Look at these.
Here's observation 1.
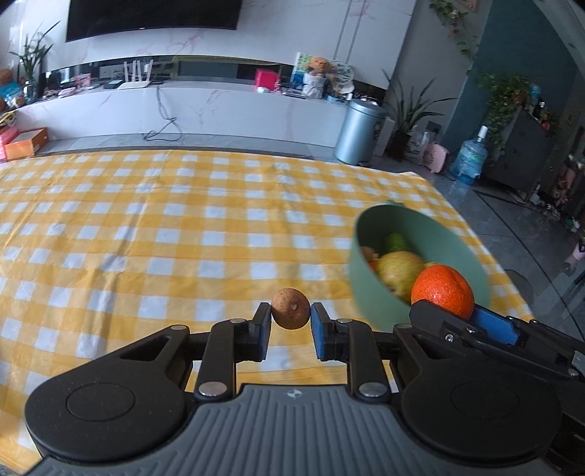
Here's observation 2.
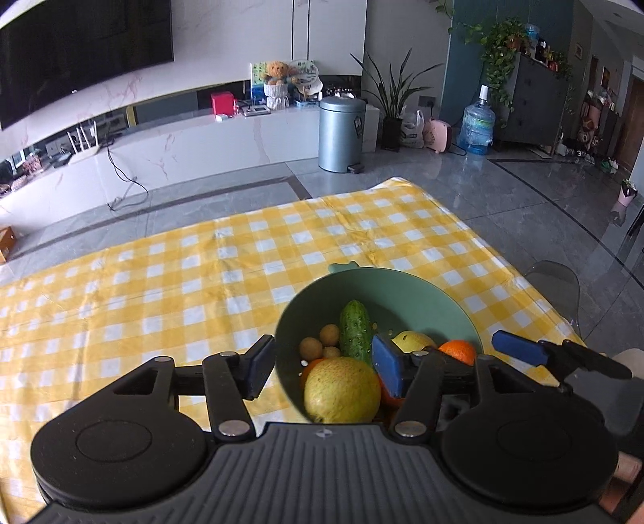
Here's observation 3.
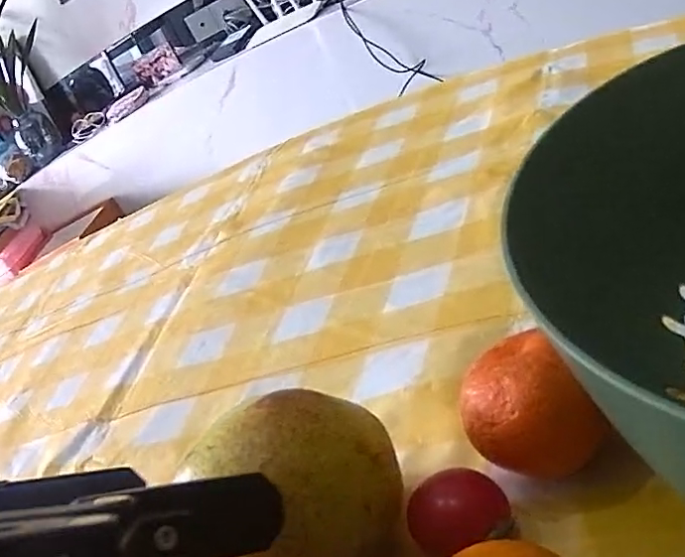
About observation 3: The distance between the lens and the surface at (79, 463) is 14.1 in.
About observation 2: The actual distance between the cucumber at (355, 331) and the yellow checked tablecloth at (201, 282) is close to 9.3 in.
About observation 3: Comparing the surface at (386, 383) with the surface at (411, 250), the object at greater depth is the surface at (411, 250).
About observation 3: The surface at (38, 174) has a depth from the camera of 85.0 in.
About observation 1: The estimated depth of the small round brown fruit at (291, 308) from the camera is 5.7 in.
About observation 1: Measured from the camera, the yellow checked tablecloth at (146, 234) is 12.7 in away.
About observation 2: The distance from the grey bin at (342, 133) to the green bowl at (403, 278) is 52.2 in.
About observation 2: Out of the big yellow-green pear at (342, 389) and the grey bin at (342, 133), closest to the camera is the big yellow-green pear.
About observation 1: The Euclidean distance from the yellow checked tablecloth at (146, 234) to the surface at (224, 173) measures 7.9 in.
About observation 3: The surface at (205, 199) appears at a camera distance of 23.3 in.
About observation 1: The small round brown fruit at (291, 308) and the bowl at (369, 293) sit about 5.4 in from each other.
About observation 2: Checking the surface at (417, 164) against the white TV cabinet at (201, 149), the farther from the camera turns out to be the surface at (417, 164).
